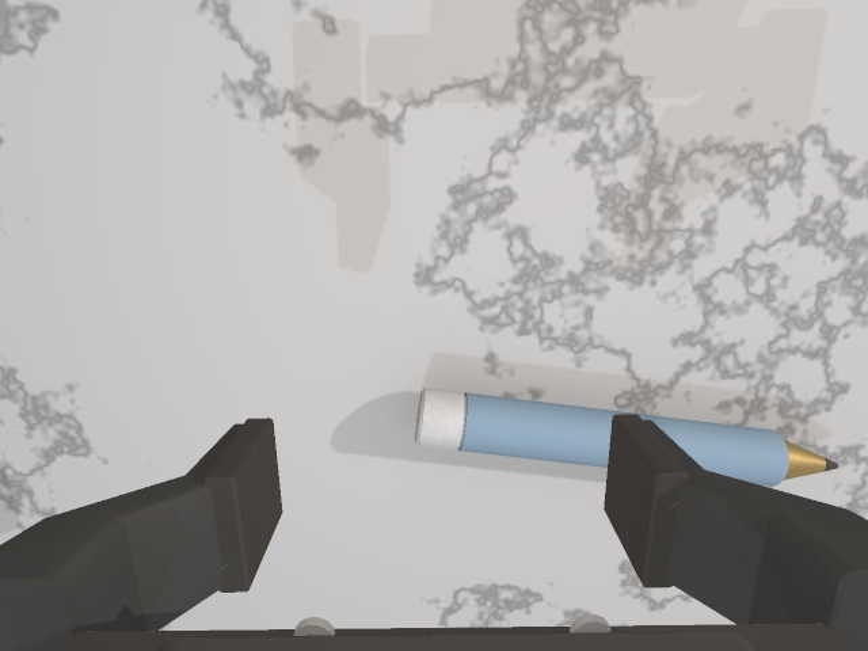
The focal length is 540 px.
Input: Horizontal alignment with the marker at (592, 436) requires moving which way, left or right?
Output: Right
Input: Horizontal alignment with the spot at (395, 110) requires moving which way, left or right?
Output: Left
Input: Horizontal alignment with the spot at (101, 422) requires moving which way, left or right?
Output: Left
Input: What's the approach-axis offset to the marker at (592, 436) from the fingertips? (in centimeters)
Output: About 4.4 cm
Input: How far do I shift left or right to line up with the spot at (448, 494)? (in centimeters)
Output: Right by 0.3 cm
Input: gripper cam: up or down to line up with the spot at (448, 494)?
Output: Down
Input: How far do you have to raise or lower the gripper, in its own frame, to point straight at the spot at (395, 110)? (in centimeters)
Output: Up by 8.1 cm
